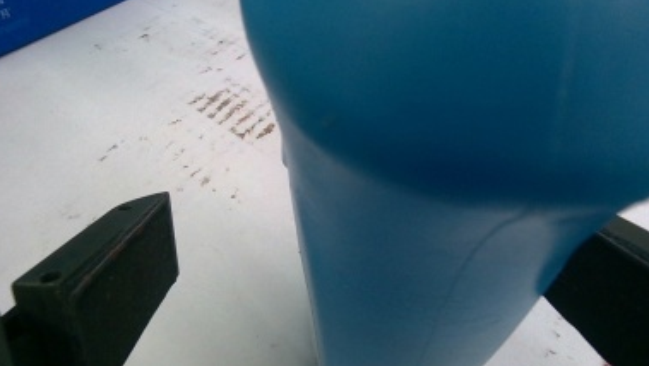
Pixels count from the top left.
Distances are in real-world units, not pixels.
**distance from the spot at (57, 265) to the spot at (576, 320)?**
Roughly 3.9 in in a straight line.

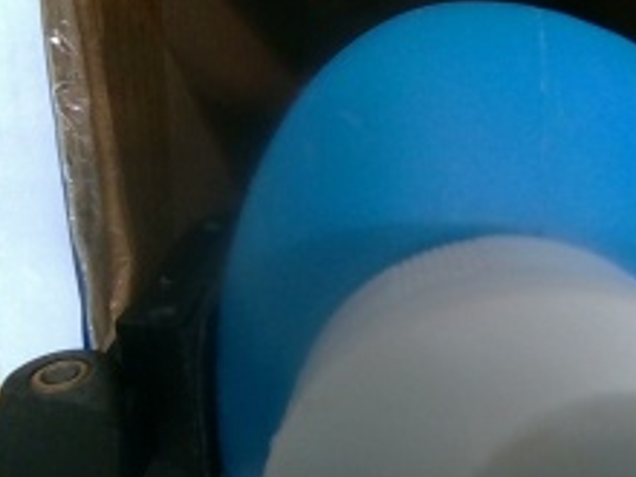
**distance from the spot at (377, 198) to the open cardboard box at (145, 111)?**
Roughly 1.7 in in a straight line.

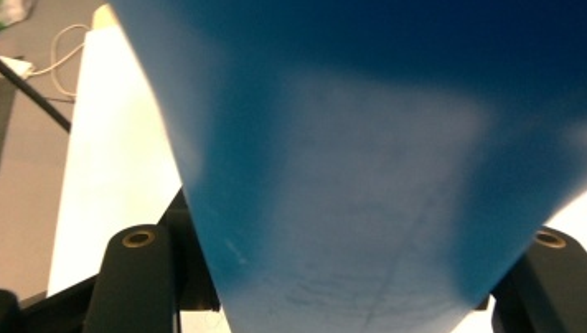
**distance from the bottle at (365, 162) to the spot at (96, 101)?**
Roughly 15.4 in in a straight line.

